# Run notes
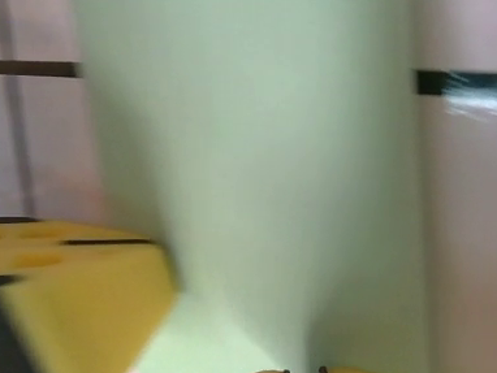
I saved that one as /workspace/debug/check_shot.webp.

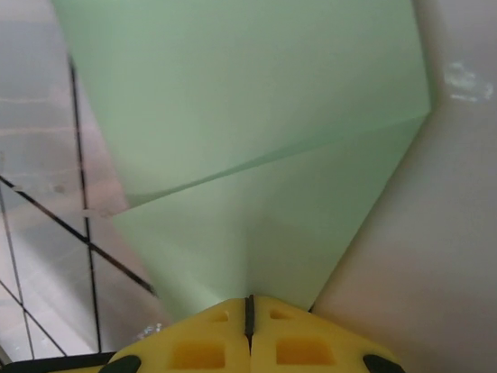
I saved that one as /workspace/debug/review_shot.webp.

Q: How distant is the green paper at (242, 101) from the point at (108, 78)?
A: Straight line: 5.4 cm.
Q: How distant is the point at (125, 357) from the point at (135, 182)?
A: The distance is about 6.4 cm.
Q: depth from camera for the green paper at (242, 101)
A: Maybe 8.1 cm.
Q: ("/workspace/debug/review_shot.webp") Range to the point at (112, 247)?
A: I'd say 14.0 cm.
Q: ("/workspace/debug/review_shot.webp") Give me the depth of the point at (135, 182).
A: About 11.6 cm from the camera.
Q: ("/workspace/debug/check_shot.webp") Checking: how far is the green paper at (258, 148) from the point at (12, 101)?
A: Best guess: 9.2 cm.
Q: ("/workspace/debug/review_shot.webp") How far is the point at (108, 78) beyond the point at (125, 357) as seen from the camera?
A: Close to 4.8 cm.
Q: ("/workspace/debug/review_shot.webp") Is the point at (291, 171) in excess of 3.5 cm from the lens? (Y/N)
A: Y
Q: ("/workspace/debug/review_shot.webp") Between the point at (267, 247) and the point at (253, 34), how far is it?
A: Straight line: 4.9 cm.
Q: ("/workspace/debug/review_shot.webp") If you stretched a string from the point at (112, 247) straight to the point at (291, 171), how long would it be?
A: I get 9.2 cm.
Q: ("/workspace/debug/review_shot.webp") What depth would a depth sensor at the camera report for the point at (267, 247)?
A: Roughly 8.8 cm from the viewpoint.
